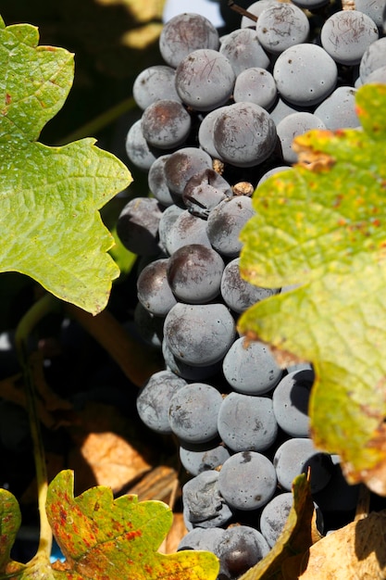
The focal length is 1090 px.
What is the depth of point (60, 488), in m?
0.230
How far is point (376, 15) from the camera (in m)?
0.234
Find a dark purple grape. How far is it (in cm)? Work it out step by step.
Position in the image: (244, 134)
Endpoints: (237, 103), (251, 166)
Span in the image = √((251 - 237)² + (166 - 103)²) = 65 px
Real span ≈ 1.3 cm
Distance from the camera = focal length × real span / span in the image = 1090 × 1.3 / 65 = 21.8 cm
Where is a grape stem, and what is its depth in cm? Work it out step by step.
Position in the image: (33, 418)
Endpoints: (31, 307), (46, 564)
Span in the image = √((46 - 31)² + (564 - 307)²) = 257 px
Real span ≈ 6.4 cm
Distance from the camera = focal length × real span / span in the image = 1090 × 6.4 / 257 = 27.1 cm
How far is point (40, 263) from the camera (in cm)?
23.1
